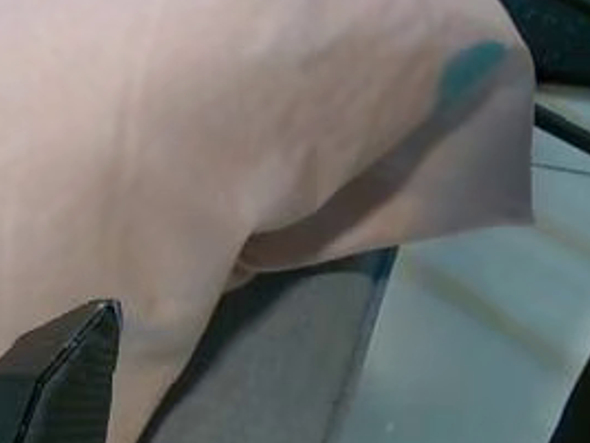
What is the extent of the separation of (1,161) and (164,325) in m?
0.08

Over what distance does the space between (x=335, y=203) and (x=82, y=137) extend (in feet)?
0.46

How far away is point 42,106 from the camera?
0.738 ft

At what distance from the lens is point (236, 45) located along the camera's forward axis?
0.841 feet

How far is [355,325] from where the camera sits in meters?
0.39

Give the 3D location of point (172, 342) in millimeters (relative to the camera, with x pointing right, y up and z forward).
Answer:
(-38, -38, 285)

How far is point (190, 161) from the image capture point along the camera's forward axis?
9.83 inches

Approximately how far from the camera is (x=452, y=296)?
810 mm

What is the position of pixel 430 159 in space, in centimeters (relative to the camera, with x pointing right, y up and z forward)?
(5.5, 2.5, 35.6)

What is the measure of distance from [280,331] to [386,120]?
0.348 ft

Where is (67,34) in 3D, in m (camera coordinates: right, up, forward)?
(-0.059, 0.049, 0.233)

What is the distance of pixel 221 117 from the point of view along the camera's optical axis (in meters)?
0.25

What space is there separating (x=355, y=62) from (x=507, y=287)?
56.9cm

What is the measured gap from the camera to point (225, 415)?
345 mm

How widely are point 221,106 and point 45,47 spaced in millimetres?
51

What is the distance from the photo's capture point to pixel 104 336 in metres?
0.11

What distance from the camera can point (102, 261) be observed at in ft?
0.78
